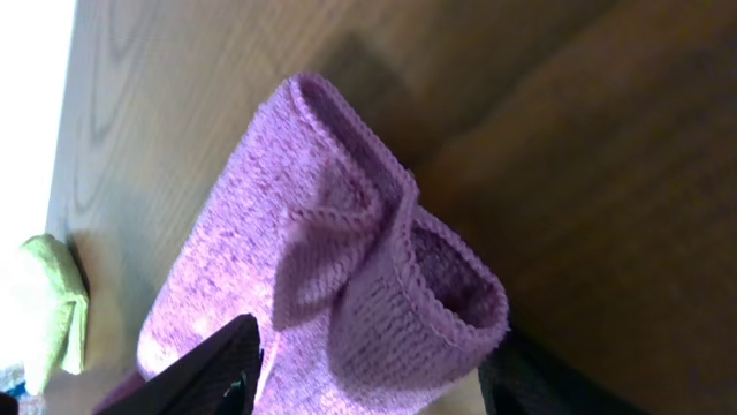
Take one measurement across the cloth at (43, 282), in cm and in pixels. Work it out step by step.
Actual size: about 15.3 cm
Endpoints: (34, 237), (62, 367)
Apparent size = sqrt((62 - 34)^2 + (367 - 237)^2) = 133 px
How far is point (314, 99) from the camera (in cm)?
9.6
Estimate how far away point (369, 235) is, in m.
0.089
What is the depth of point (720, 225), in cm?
6.4
